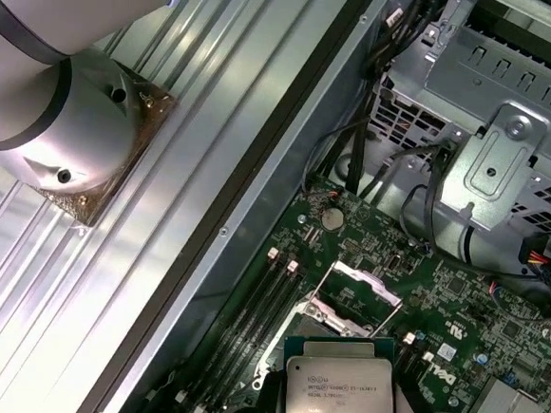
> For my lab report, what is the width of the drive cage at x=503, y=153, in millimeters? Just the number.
48
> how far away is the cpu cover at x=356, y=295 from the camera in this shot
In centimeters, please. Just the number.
33.4
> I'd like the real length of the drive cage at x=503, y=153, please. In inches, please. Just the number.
3.0
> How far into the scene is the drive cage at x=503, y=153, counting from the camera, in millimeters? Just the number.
255
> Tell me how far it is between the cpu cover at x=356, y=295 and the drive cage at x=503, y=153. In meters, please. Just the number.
0.161
